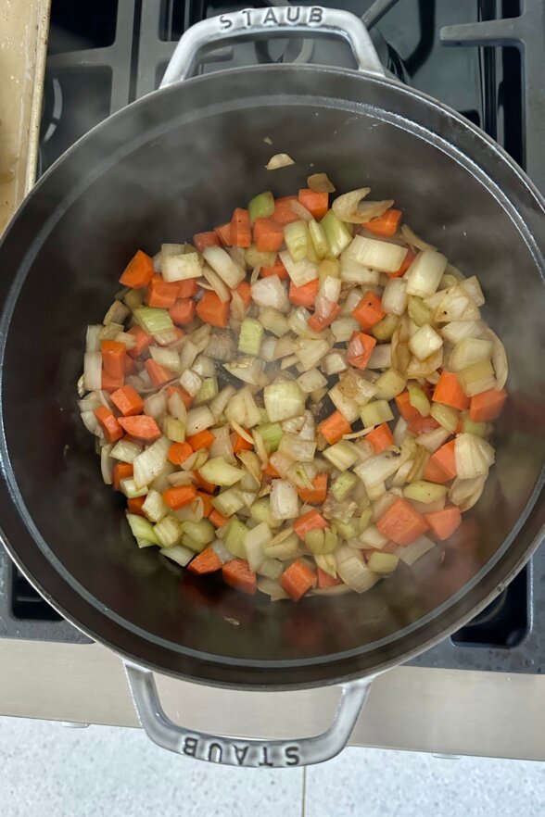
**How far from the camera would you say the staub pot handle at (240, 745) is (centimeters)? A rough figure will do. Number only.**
42

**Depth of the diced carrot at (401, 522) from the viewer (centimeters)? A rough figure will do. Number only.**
48

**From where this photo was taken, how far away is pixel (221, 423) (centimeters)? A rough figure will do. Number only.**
52

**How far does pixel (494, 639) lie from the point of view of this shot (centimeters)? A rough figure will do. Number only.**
48

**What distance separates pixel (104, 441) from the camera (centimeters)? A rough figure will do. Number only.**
51

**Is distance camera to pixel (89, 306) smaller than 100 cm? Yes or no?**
Yes

